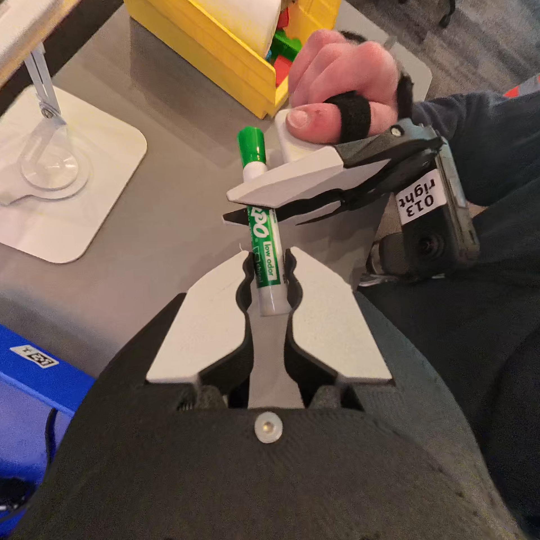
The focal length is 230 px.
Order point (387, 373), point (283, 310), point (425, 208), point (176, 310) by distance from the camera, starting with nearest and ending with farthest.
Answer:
point (387, 373) < point (176, 310) < point (283, 310) < point (425, 208)

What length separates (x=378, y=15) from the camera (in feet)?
5.016

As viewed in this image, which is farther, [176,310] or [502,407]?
[502,407]

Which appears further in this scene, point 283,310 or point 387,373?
point 283,310

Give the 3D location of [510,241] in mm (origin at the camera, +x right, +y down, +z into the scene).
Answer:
(268, -32, 252)

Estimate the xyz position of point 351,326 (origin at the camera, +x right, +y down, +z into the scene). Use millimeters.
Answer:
(28, 19, 78)

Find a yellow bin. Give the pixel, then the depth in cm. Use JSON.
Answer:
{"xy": [233, 49], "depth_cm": 31.4}

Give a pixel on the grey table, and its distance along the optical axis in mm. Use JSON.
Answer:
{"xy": [163, 146], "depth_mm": 357}

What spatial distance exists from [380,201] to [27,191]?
0.558 metres

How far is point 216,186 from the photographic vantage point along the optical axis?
37.1 cm

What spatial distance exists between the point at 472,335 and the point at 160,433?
33.3 centimetres

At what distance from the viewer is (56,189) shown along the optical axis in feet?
1.000

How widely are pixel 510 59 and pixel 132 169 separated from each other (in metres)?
3.099

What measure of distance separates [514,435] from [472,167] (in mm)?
325

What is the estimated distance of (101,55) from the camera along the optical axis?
0.351 m

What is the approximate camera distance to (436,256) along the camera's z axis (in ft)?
0.560

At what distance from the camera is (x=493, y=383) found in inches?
9.25

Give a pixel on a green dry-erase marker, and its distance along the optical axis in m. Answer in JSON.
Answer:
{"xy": [266, 263], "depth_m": 0.124}

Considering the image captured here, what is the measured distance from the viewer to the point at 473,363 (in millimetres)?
252

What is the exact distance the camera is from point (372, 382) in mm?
62
